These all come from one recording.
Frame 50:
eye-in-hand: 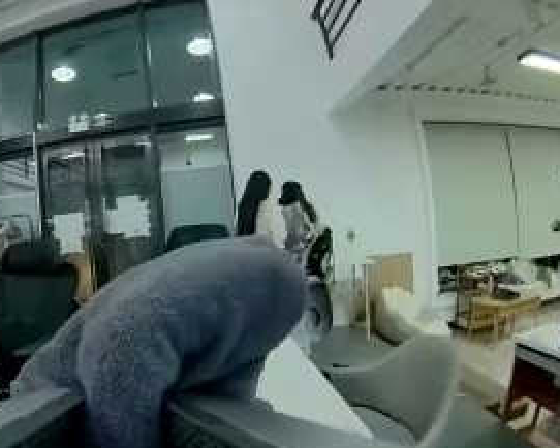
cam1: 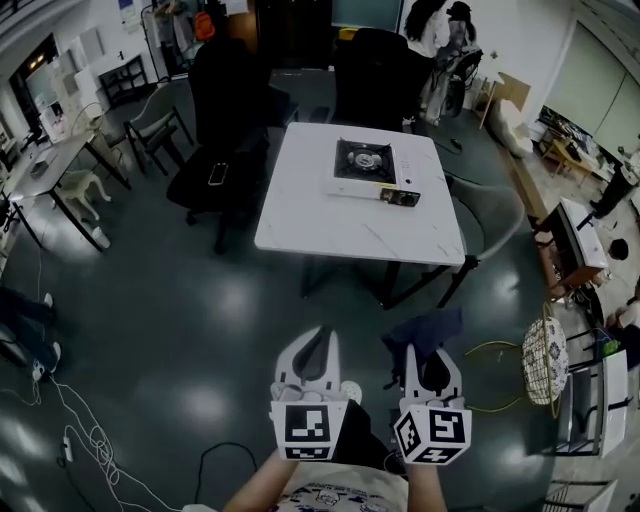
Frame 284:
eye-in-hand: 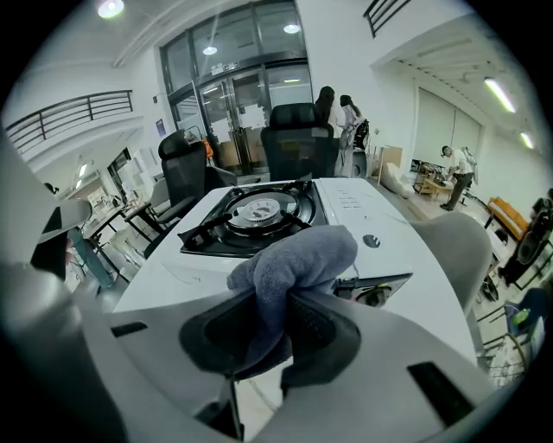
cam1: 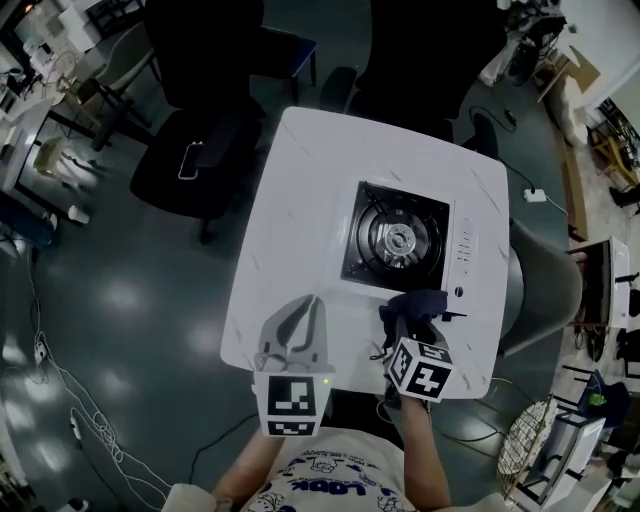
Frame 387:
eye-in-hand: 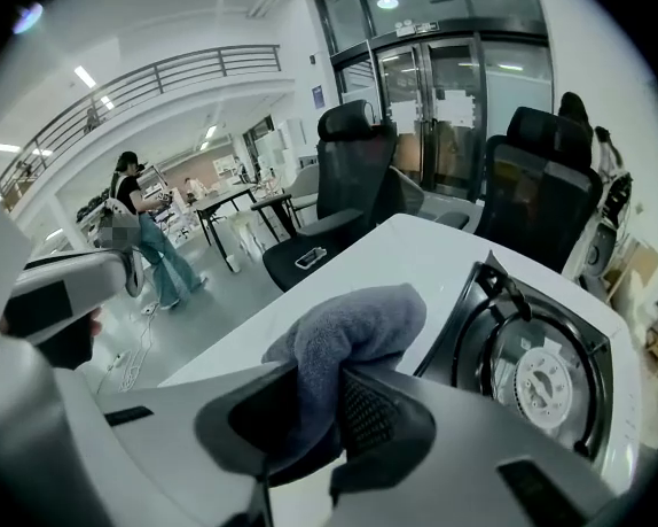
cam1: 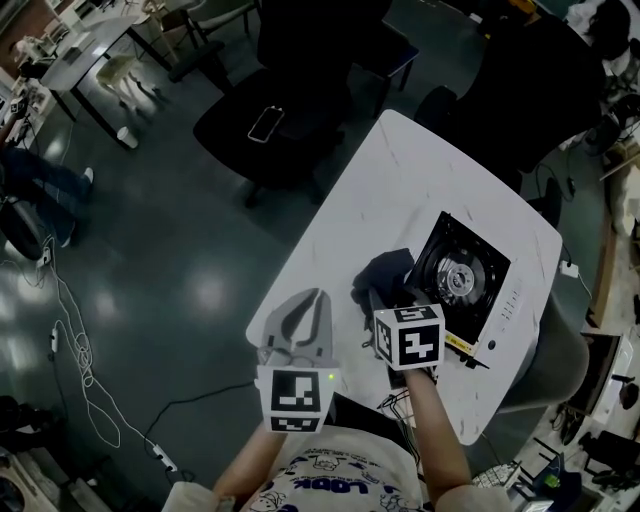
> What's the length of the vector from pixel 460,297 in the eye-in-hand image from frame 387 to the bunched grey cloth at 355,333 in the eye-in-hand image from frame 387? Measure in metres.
The straight-line distance between pixel 460,297 in the eye-in-hand image from frame 387 and the bunched grey cloth at 355,333 in the eye-in-hand image from frame 387 is 0.13 m.
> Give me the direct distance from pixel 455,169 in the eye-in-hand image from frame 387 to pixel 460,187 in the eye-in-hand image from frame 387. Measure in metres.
The distance of pixel 455,169 in the eye-in-hand image from frame 387 from pixel 460,187 in the eye-in-hand image from frame 387 is about 0.30 m.
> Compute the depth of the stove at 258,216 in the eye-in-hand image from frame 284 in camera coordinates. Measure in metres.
The estimated depth of the stove at 258,216 in the eye-in-hand image from frame 284 from the camera is 0.22 m.
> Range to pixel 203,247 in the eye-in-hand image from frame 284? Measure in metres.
In camera coordinates, pixel 203,247 in the eye-in-hand image from frame 284 has a depth of 0.17 m.
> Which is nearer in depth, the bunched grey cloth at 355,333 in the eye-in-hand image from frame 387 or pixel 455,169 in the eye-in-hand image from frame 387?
Between the bunched grey cloth at 355,333 in the eye-in-hand image from frame 387 and pixel 455,169 in the eye-in-hand image from frame 387, the one more in the foreground is the bunched grey cloth at 355,333 in the eye-in-hand image from frame 387.
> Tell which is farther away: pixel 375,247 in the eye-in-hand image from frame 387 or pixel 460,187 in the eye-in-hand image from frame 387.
Of pixel 375,247 in the eye-in-hand image from frame 387 and pixel 460,187 in the eye-in-hand image from frame 387, the more remote from the camera is pixel 460,187 in the eye-in-hand image from frame 387.
